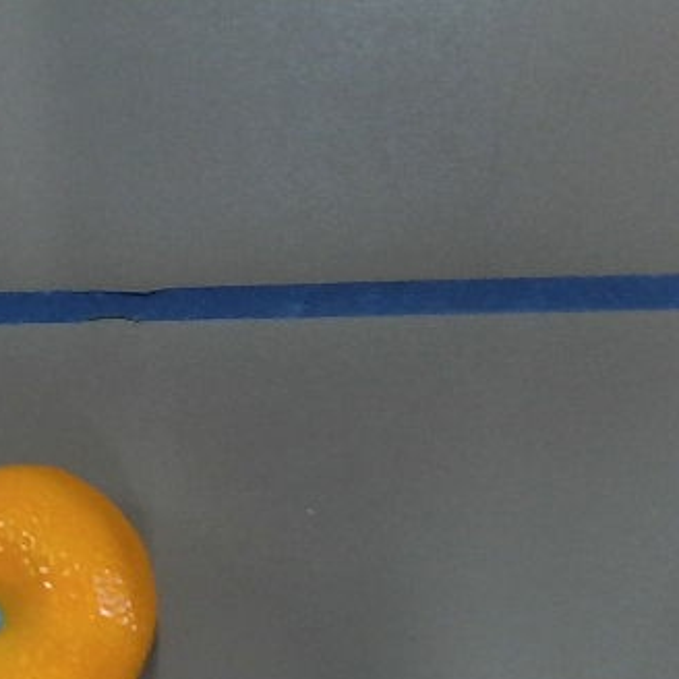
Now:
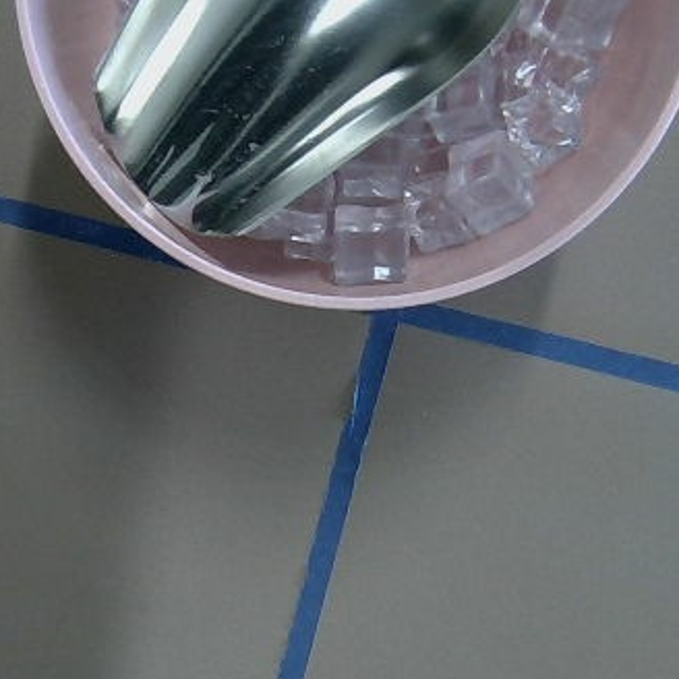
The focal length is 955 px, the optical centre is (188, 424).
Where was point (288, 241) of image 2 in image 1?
out of view
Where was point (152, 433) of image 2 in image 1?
out of view
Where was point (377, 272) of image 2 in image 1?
out of view
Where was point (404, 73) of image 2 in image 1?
out of view
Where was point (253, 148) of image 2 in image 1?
out of view
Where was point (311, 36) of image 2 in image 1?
out of view
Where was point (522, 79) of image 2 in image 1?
out of view
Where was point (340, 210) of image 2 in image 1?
out of view
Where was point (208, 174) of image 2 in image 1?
out of view
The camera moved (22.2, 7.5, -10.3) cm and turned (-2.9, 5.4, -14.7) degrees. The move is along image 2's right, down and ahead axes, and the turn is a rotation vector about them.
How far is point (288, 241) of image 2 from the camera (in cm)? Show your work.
Same point in image 1: out of view, so can't triangulate
Depth by eye: about 33.0 cm
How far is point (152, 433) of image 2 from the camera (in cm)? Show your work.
Same point in image 1: out of view, so can't triangulate
Depth by eye: about 38.1 cm
